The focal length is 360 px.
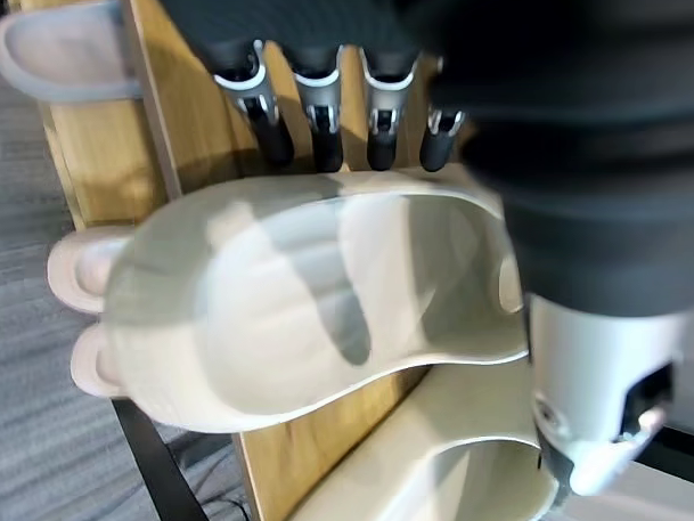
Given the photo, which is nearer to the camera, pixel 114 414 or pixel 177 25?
pixel 177 25

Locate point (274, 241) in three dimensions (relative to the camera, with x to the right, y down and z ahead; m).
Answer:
(-0.027, -0.007, 0.133)

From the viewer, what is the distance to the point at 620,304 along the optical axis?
0.061 meters

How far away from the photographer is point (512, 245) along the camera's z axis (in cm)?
7.2

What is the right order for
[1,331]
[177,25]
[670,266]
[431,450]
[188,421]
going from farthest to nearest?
1. [1,331]
2. [431,450]
3. [188,421]
4. [177,25]
5. [670,266]

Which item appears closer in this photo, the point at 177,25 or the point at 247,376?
the point at 177,25

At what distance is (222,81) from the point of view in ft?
0.340

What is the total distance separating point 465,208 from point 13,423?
807mm

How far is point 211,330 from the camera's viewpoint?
119mm

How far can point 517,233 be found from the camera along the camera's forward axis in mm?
66

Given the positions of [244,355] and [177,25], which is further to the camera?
[244,355]

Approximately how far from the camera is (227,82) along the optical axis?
0.341 feet

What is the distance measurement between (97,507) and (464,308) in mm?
893

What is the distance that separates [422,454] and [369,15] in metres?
0.208

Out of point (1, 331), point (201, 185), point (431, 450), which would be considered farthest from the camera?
point (1, 331)

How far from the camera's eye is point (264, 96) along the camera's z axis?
11.4 cm

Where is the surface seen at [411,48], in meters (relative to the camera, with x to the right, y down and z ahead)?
(0.012, -0.037, 0.065)

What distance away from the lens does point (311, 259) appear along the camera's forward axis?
0.148 metres

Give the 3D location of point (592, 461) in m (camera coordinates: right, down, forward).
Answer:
(0.065, 0.054, 0.090)

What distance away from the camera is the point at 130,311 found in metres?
0.114

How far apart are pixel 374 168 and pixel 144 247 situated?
10.2 centimetres

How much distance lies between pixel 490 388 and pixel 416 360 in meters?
0.085

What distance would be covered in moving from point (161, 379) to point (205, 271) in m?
0.037
